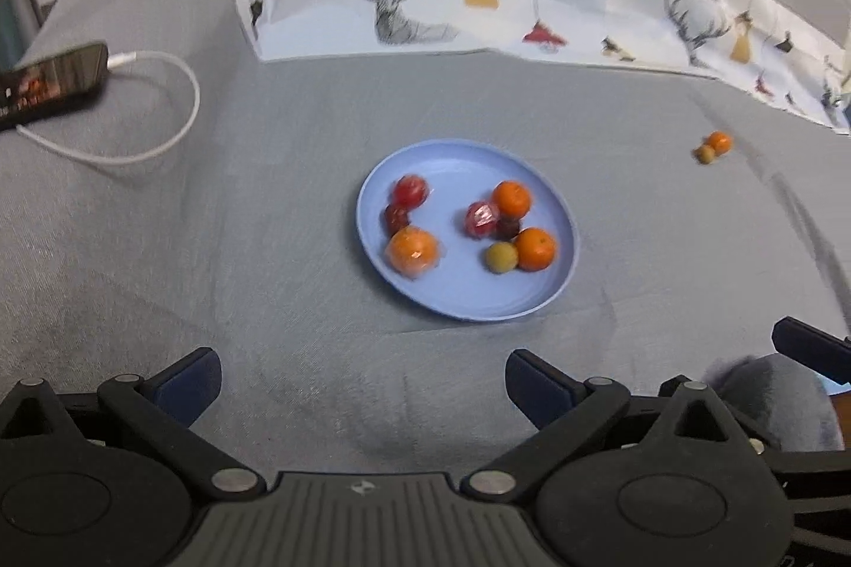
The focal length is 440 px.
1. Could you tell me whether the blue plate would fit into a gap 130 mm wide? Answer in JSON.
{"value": false}
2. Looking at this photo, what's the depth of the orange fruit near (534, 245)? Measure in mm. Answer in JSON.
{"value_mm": 352}
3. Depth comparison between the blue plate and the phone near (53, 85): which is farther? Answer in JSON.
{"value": "blue plate"}
